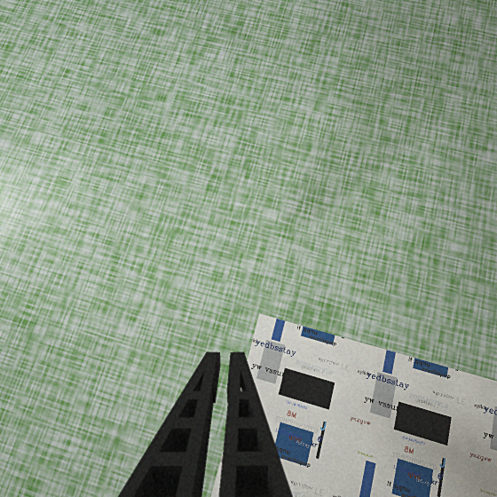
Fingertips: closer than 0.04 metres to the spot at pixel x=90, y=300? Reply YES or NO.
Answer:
NO
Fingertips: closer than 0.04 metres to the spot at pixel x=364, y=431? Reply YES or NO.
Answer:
NO
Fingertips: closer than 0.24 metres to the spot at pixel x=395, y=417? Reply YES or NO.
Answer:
YES
